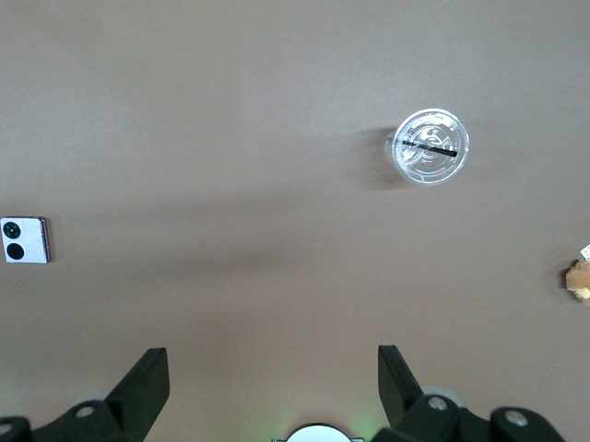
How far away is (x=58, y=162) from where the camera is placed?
62.2 centimetres

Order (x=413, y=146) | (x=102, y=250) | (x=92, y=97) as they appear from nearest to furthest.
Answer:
1. (x=413, y=146)
2. (x=92, y=97)
3. (x=102, y=250)

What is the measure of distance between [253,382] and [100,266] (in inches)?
14.47

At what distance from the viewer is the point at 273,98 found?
581mm

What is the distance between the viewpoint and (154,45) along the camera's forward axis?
574 mm

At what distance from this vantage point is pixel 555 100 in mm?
560

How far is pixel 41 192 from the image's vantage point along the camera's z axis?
63.6 cm

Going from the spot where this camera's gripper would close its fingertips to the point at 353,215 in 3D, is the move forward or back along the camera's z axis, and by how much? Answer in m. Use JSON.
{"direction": "forward", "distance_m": 0.451}

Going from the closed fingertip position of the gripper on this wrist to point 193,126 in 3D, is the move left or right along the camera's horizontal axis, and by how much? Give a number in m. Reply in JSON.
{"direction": "left", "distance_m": 0.164}

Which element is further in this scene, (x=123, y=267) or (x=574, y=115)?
(x=123, y=267)

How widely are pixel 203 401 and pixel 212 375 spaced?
6.6cm

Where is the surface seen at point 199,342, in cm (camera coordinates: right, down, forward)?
(-18.8, 23.0, 68.3)

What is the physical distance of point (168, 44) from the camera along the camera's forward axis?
0.57 metres

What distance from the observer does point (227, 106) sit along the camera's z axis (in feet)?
1.93

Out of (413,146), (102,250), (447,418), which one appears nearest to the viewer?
(447,418)

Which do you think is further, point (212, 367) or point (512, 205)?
point (212, 367)

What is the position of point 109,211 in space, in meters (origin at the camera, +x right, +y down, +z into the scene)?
(-0.338, -0.020, 0.638)

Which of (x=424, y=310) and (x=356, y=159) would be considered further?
(x=424, y=310)

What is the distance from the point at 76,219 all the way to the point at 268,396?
49.4cm

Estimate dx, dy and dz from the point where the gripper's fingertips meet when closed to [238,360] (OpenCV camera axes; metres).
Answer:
(-0.103, 0.207, 0.524)

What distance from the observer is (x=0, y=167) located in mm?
630

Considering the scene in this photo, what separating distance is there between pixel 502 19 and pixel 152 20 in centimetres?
54.6

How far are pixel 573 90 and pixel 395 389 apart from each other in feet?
2.12

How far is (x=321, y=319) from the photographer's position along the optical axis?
0.66 m

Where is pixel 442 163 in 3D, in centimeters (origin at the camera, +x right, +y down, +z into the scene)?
(19.5, -8.0, 47.9)

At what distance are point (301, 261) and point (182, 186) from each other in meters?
0.25

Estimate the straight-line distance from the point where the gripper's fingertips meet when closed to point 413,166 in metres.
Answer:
0.40
